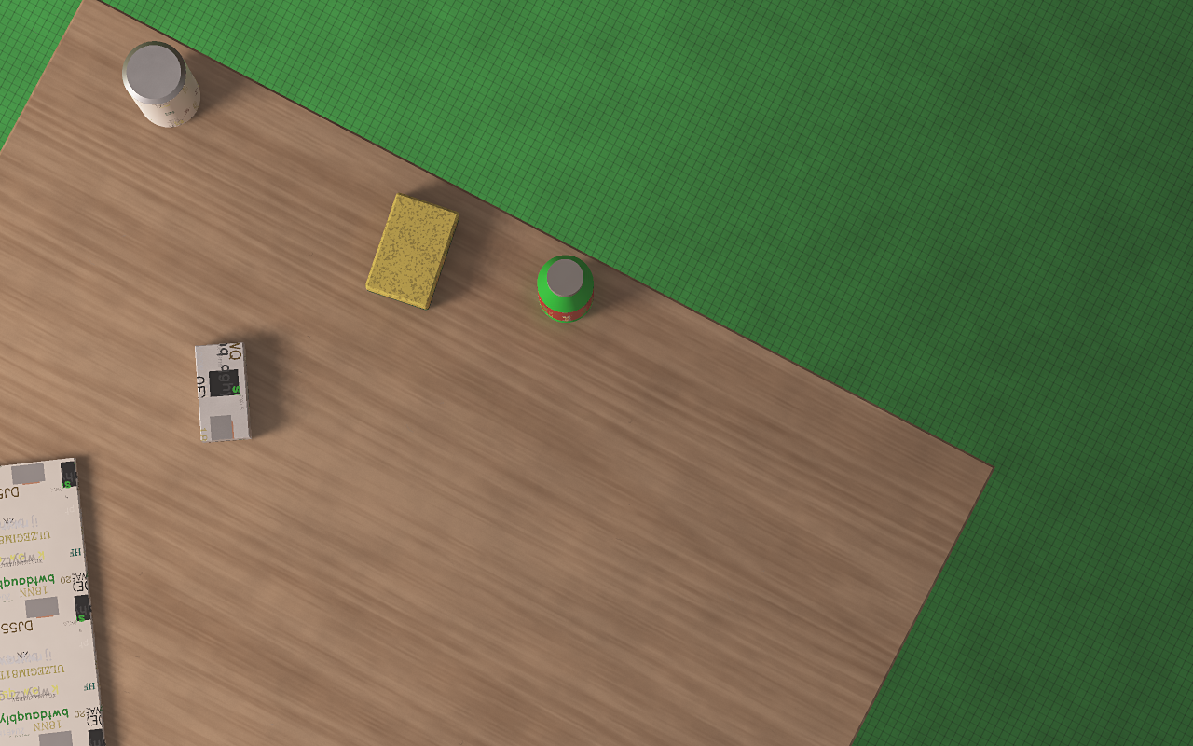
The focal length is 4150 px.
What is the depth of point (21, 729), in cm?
349.8
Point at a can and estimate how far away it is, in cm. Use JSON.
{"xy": [161, 84], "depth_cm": 342.1}
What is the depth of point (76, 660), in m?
3.503
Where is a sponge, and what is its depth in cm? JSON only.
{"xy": [412, 251], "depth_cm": 351.9}
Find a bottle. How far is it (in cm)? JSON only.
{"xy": [566, 288], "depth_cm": 340.3}
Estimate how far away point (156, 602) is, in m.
3.517
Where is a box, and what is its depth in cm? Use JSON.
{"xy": [223, 392], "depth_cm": 351.2}
